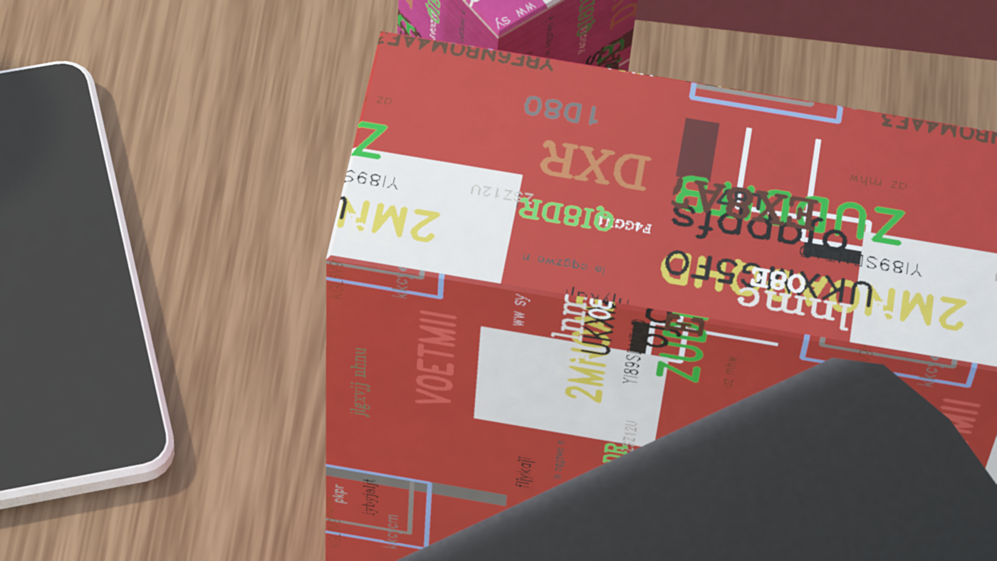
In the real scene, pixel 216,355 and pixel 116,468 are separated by 5.0 cm, point to point.
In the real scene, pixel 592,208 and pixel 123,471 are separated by 24.1 cm, point to point.
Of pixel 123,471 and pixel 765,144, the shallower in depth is pixel 765,144.
